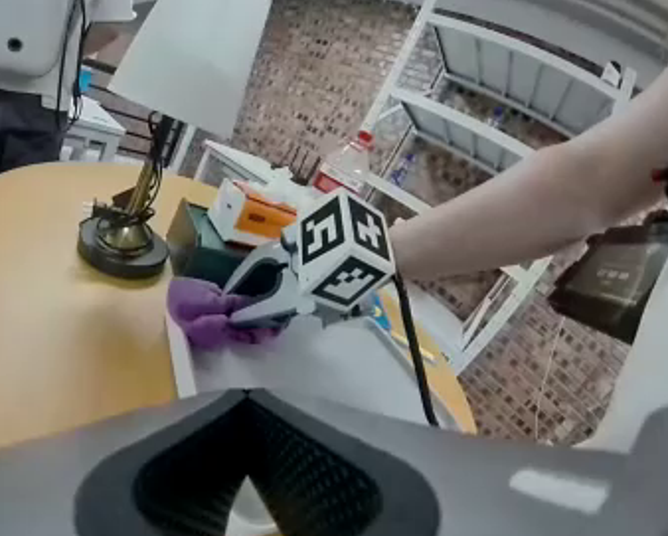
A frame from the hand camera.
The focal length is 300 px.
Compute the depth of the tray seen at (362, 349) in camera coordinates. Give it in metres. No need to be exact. Maybe 0.50 metres.
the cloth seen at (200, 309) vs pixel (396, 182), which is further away My answer is pixel (396, 182).
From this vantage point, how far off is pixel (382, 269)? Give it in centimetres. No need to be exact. Roughly 27 centimetres.
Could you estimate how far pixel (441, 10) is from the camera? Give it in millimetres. About 1697 millimetres.
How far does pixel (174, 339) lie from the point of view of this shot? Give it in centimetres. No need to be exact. Around 27 centimetres.
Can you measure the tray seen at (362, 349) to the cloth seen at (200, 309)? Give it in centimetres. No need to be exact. Straight line: 30 centimetres.
